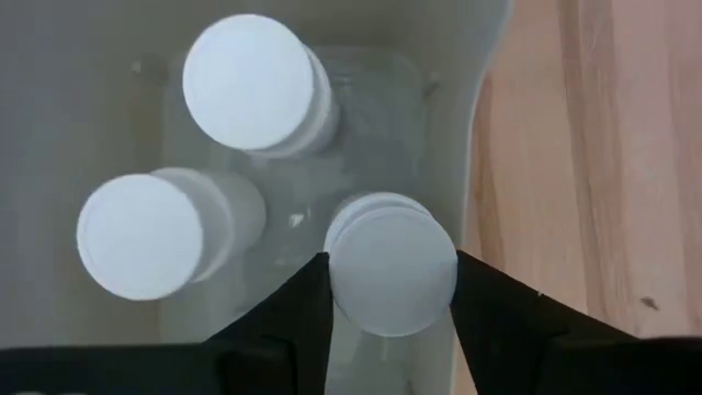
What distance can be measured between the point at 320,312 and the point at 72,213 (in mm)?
164

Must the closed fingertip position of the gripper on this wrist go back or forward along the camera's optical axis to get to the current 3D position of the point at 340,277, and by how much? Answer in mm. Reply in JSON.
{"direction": "back", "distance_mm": 17}

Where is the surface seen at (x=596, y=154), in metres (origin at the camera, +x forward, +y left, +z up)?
(0.166, -0.115, 0.022)

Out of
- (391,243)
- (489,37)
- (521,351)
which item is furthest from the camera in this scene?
(489,37)

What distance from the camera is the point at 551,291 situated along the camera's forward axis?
6.79 inches

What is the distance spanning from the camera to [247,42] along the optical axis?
0.297 ft

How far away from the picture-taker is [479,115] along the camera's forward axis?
16.6 cm

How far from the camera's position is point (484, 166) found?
168 mm

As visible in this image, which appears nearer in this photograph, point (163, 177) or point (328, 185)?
point (163, 177)

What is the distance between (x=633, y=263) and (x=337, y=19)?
0.18 m

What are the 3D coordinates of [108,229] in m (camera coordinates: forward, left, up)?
(0.095, 0.066, -0.008)

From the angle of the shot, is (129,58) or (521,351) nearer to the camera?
(521,351)

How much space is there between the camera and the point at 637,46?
16.2 centimetres

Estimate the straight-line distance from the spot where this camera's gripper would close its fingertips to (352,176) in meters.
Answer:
0.07

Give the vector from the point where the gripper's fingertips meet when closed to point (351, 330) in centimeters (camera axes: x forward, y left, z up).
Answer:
(6.6, 1.1, -4.5)

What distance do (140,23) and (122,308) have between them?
14.1 centimetres

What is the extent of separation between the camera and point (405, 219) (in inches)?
3.61

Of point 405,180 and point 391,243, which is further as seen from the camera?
point 405,180

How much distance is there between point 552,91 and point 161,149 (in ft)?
0.62

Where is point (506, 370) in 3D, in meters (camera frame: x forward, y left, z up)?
(0.070, -0.030, -0.034)

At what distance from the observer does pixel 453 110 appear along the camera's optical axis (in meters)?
0.17

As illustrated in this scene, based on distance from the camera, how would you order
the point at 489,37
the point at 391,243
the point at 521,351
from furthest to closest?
the point at 489,37
the point at 391,243
the point at 521,351

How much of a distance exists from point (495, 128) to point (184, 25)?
15.4 centimetres

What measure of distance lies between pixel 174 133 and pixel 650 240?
235 mm

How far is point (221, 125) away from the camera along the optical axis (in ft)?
0.30

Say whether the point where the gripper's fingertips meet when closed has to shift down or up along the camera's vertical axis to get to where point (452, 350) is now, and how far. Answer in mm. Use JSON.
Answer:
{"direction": "down", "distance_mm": 55}

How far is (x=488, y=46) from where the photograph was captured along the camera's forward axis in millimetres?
163
